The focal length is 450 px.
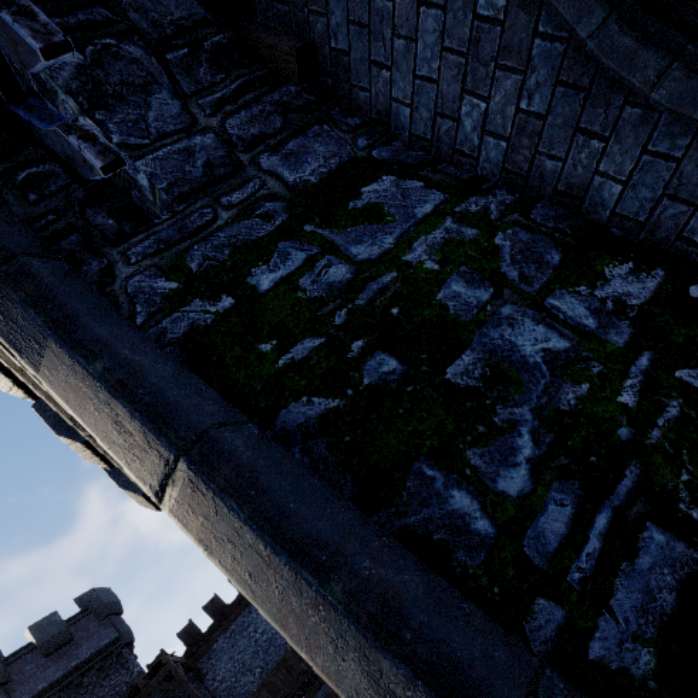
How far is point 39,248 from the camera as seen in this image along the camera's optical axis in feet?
8.12

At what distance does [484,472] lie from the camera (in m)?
1.80

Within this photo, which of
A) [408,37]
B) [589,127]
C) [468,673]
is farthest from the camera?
[408,37]

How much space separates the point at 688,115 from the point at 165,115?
294 centimetres

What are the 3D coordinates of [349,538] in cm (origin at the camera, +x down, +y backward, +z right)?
(63, -147, 0)

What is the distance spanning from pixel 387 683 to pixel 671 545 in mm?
1160

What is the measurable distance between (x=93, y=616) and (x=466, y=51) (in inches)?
1207

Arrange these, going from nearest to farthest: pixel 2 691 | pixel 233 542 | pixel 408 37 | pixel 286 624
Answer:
pixel 286 624, pixel 233 542, pixel 408 37, pixel 2 691

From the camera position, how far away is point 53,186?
8.99ft

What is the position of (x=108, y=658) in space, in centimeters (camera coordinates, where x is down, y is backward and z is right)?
(1629, -2299, -1256)

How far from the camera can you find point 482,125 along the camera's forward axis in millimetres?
2937

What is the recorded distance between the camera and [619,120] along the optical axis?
7.89 ft

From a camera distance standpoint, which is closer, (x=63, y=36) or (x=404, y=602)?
(x=404, y=602)

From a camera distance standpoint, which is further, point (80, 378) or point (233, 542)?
point (80, 378)

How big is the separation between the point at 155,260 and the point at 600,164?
2.55 m

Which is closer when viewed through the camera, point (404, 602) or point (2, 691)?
point (404, 602)

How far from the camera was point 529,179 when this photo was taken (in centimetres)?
293

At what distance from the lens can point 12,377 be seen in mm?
7939

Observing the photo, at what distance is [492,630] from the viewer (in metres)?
1.35

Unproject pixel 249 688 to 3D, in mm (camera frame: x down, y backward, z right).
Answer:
(18275, -23190, -5324)

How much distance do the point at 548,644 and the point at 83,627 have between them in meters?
30.0

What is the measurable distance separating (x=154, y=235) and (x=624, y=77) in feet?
8.27

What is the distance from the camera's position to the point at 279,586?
4.64ft
